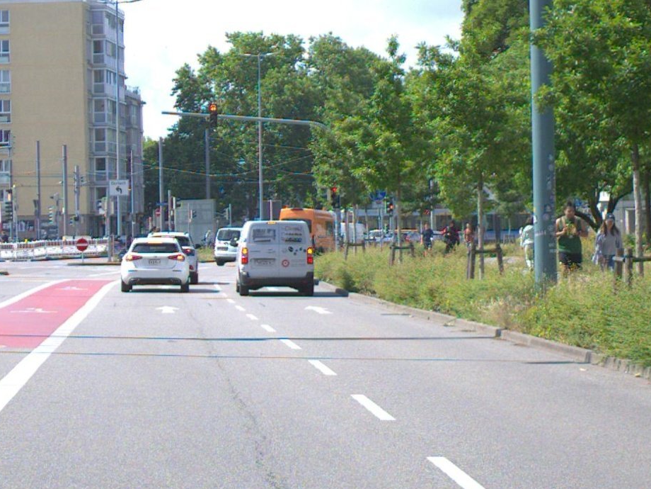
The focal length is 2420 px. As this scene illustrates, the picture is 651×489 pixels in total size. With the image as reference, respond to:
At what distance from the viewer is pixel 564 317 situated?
32.2 meters

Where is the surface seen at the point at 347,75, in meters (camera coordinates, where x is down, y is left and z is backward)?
(-4.91, -0.62, -71.08)

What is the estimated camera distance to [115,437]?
1692 centimetres

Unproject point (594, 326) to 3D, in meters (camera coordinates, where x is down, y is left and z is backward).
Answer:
(0.99, -3.25, -29.63)

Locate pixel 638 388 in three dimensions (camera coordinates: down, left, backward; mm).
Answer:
(1325, -2904, -22677)

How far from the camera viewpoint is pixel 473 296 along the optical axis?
4072 centimetres

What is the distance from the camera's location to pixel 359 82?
70786 millimetres

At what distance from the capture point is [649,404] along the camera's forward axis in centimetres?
2063

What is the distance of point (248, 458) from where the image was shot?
51.0 ft

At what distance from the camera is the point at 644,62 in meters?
28.8

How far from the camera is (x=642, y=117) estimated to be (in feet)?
94.6

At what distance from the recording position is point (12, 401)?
20.0 m
